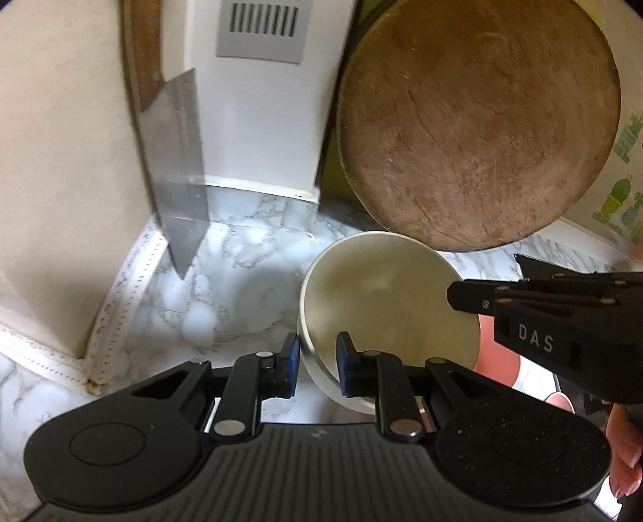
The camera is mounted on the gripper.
At what distance from the camera does the round cream plastic bowl at x=385, y=304 appear? Answer in inches. Round it. 9
At what distance from the camera does the pink bowl at x=498, y=357 appear? Answer in inches. Round it. 10
At what distance from the camera does the marble-patterned desk at x=225, y=297 appear? Answer in inches. Round it. 12
At what distance from the camera does the point at x=456, y=45 appear? Answer in inches. Round it. 7
At what distance from the camera does the point at x=191, y=194 appear? Answer in inches. Round it. 11
